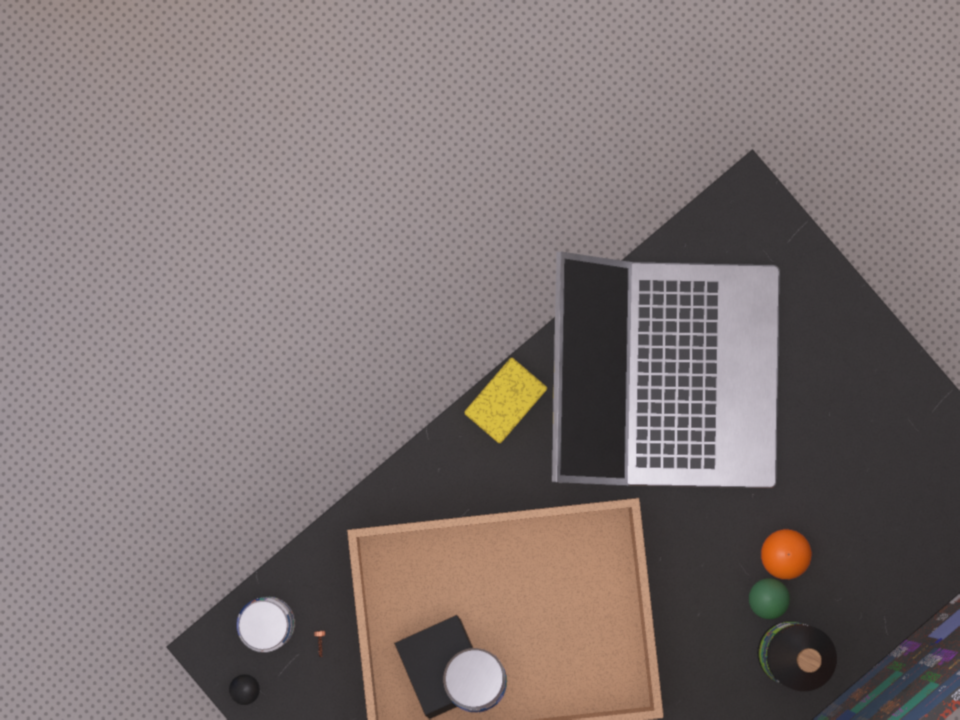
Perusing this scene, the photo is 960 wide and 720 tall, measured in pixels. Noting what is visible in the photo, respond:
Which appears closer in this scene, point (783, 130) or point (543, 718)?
point (543, 718)

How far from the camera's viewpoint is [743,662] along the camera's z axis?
4931 mm

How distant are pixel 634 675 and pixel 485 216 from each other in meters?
0.984

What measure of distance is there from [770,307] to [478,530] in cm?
51.4

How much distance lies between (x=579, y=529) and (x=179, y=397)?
3.034 feet

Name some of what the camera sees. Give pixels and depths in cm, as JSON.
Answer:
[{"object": "box", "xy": [432, 662], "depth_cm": 485.7}, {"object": "ball", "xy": [769, 598], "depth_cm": 487.8}]

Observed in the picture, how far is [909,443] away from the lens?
494.6 cm

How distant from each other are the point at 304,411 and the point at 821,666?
1237 mm

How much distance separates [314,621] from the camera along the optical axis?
4933mm

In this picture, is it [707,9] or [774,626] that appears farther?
[707,9]

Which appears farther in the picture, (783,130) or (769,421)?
(783,130)

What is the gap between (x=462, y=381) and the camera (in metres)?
5.605

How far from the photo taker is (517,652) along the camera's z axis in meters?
4.928

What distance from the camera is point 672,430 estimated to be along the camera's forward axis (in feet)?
16.187

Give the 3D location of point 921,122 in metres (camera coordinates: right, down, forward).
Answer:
(0.704, -0.378, 5.626)

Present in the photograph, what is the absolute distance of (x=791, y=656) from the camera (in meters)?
4.656

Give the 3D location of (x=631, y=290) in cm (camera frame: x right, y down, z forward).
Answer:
(21.2, -9.7, 494.4)

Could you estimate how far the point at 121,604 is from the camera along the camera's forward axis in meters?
5.586
